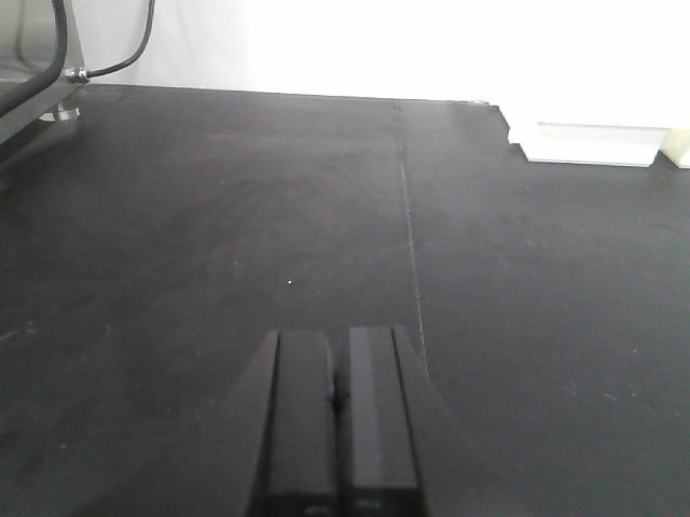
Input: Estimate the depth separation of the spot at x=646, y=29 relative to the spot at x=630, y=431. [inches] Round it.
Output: about 15 inches
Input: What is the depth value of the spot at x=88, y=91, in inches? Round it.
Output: about 29 inches
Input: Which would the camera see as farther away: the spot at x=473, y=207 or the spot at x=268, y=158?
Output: the spot at x=268, y=158
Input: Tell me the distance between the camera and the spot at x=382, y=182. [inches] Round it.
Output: about 21 inches
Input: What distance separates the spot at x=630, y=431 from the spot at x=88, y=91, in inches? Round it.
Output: about 29 inches
